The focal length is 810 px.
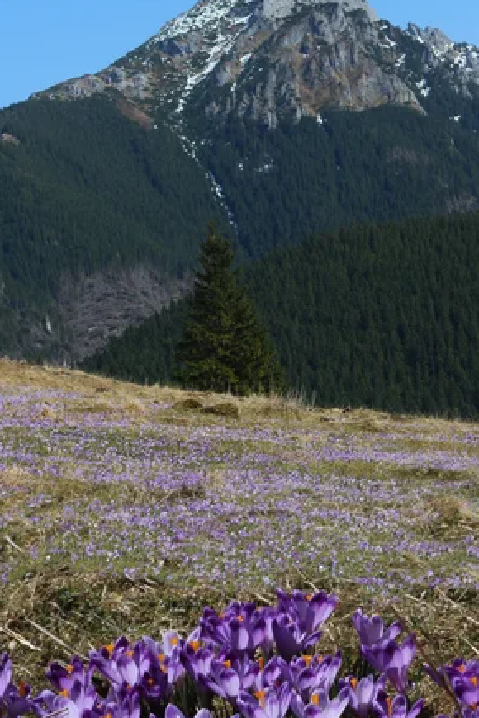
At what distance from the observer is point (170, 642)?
10.2ft

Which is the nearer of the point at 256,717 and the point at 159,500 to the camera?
the point at 256,717

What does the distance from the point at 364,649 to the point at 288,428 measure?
427 inches

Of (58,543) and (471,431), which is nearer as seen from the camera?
(58,543)

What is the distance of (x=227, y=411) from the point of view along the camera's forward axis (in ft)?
49.8

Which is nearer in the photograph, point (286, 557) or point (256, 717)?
point (256, 717)

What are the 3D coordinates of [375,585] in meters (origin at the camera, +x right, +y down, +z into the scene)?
(0.89, 1.48, 5.20)

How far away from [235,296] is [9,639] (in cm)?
5345

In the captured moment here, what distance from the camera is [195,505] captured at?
23.6ft

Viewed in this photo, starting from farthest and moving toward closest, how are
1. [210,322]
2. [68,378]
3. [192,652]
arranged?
1. [210,322]
2. [68,378]
3. [192,652]

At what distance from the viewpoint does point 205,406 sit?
15.7 metres

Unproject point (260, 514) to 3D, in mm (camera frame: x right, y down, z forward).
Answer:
(180, 1363, 7062)

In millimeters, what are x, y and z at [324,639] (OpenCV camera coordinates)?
(483, 1600, 4532)

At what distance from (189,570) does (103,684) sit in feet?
4.93

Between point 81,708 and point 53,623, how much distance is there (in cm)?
223

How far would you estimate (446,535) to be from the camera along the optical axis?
21.5ft

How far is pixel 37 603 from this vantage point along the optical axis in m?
4.96

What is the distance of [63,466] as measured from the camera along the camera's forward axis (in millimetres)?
8573

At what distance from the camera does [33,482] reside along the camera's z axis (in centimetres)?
757

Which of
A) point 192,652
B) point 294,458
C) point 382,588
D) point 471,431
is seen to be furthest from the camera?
point 471,431

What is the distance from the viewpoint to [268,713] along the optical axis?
248 centimetres

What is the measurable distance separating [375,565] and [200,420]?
8.58m

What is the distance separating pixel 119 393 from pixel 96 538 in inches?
482
